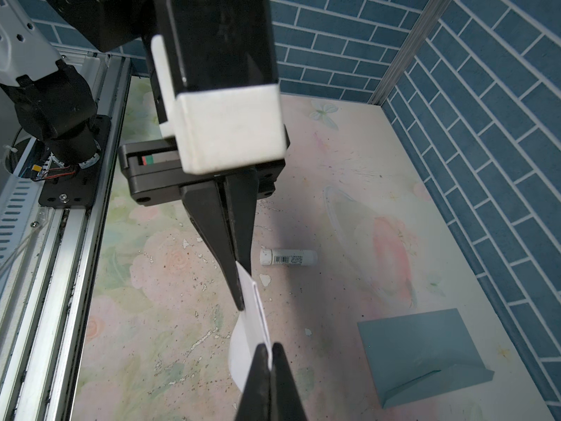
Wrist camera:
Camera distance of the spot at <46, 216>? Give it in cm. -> about 34.0 centimetres
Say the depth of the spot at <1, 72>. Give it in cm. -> about 25.2 centimetres
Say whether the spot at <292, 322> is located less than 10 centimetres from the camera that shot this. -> no
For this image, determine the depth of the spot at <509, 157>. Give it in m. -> about 0.501 metres
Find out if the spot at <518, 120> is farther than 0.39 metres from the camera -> yes
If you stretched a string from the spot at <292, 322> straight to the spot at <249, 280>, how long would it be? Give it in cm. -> about 28.3 centimetres
